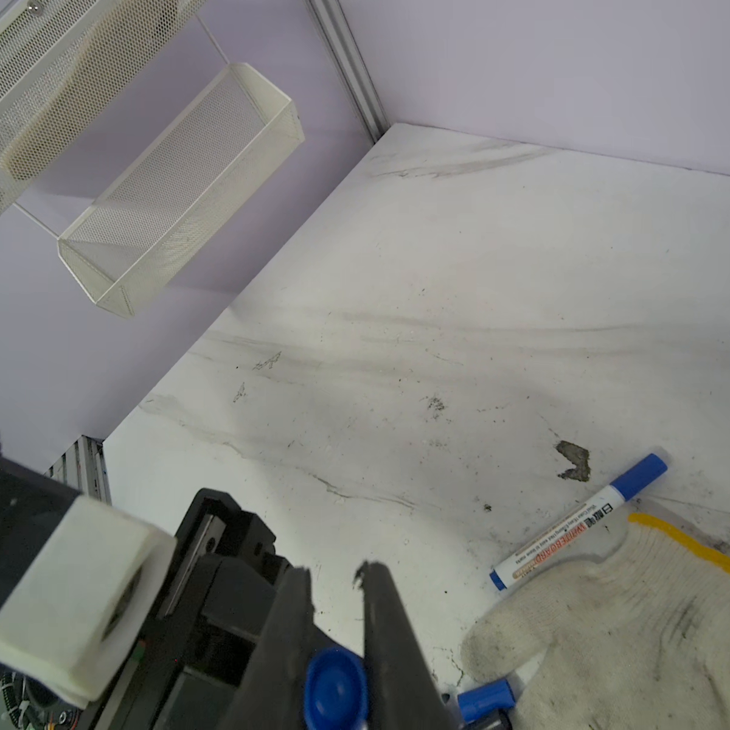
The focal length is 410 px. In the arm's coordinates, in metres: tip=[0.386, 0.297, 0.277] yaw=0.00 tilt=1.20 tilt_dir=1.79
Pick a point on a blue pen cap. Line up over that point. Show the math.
Blue pen cap: at (492, 698)
Where the gripper would land: (515, 660)
Gap right in the picture ≈ -0.018 m
Gap up in the picture ≈ -0.019 m
Picture right, in the arm's axes = (cos(yaw), sin(yaw)) = (cos(0.00), sin(0.00)) = (1.000, 0.000)
Picture up, in the arm's axes = (-sin(yaw), cos(yaw)) = (0.000, 1.000)
Move = gap right × picture right + gap up × picture up = -0.018 × (1.000, 0.000) + (-0.019) × (0.000, 1.000) = (-0.018, -0.019) m
Target = tip + move = (0.386, 0.297) + (-0.018, -0.019) = (0.368, 0.278) m
Length of the move = √((-0.018)² + (-0.019)²) = 0.026 m
Lined up already (within 0.02 m)? 0.026 ≥ 0.02, so no
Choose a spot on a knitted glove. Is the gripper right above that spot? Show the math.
Knitted glove: at (646, 625)
Where the gripper would land: (515, 660)
Gap right in the picture ≈ 0.079 m
Gap up in the picture ≈ 0.012 m
Picture right, in the arm's axes = (cos(yaw), sin(yaw)) = (cos(0.00), sin(0.00)) = (1.000, 0.000)
Picture up, in the arm's axes = (-sin(yaw), cos(yaw)) = (0.000, 1.000)
Move = gap right × picture right + gap up × picture up = 0.079 × (1.000, 0.000) + 0.012 × (0.000, 1.000) = (0.079, 0.012) m
Target = tip + move = (0.386, 0.297) + (0.079, 0.012) = (0.465, 0.309) m
Length of the move = √(0.079² + 0.012²) = 0.080 m
Lined up (within 0.02 m)? 0.080 ≥ 0.02, so no
